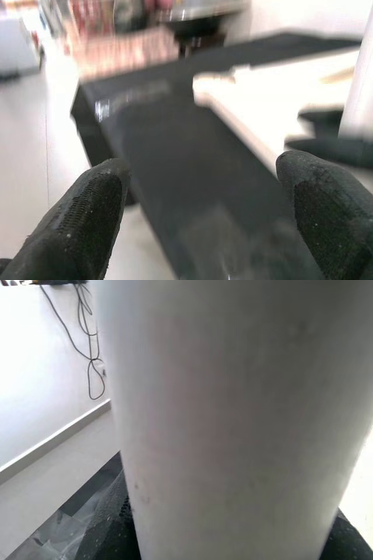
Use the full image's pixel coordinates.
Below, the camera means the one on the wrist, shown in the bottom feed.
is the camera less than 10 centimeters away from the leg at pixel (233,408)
yep

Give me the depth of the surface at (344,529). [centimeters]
6.6

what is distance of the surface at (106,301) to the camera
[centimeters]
4.8

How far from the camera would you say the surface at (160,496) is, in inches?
2.3

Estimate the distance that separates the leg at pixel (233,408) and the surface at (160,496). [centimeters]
2.8

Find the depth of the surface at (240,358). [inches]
1.7

